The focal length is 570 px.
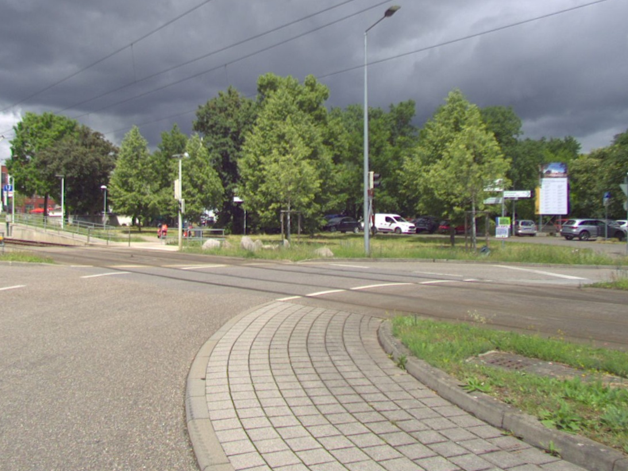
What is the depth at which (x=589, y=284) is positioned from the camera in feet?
49.0

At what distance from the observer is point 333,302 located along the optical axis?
9943 mm

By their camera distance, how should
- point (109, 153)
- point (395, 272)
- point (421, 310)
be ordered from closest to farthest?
point (421, 310), point (395, 272), point (109, 153)

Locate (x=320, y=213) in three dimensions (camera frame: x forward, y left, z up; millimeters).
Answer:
(35529, -291, 1298)

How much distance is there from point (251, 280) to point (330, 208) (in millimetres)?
21868

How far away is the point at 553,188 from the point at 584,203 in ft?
32.7

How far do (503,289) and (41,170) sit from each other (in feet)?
186

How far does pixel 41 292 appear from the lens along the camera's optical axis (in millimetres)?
11047

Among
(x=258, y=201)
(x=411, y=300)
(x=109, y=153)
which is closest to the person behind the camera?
(x=411, y=300)

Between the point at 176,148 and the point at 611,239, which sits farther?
the point at 176,148

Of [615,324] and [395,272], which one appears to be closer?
[615,324]

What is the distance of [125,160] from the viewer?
4684 cm

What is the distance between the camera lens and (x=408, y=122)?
66.9 meters

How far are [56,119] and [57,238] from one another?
31342 mm

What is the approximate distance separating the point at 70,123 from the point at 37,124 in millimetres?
5940

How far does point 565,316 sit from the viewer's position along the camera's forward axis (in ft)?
29.9

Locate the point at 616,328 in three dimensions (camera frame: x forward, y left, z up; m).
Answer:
(8.09, -3.80, -1.14)

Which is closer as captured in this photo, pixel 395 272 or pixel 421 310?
pixel 421 310

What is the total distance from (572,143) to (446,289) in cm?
6975

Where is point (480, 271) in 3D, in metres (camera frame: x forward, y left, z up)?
(18.77, -5.04, -1.06)

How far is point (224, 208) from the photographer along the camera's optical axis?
158ft

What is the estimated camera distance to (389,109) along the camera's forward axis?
6810 centimetres

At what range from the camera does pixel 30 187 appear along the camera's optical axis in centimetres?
5850
